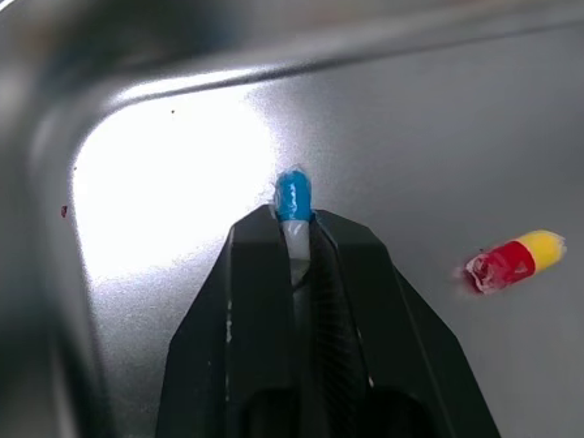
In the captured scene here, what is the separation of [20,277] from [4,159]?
2.4 centimetres

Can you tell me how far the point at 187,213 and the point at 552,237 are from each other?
0.080 metres

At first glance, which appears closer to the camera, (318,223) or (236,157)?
(318,223)

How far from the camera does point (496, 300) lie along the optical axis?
116 mm

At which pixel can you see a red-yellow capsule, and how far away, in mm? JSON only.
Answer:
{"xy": [516, 258], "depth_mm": 111}

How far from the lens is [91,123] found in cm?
10.9

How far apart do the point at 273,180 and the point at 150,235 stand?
0.097 feet

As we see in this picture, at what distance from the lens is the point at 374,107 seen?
128 mm

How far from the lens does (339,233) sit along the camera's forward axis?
87mm

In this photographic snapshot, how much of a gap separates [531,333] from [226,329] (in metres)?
0.079

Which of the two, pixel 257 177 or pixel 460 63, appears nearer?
pixel 257 177

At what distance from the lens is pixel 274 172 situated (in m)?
0.116

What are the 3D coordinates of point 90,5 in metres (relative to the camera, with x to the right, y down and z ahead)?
(-0.041, -0.043, 0.098)

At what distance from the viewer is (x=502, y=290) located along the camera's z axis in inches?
4.63

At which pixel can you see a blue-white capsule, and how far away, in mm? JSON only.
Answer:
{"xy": [291, 193], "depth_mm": 103}

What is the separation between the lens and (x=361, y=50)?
0.131 m

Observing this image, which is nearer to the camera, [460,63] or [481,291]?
[481,291]

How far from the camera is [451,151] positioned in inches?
5.04

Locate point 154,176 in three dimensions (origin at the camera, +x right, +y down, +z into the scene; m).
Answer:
(-0.030, -0.009, 0.110)
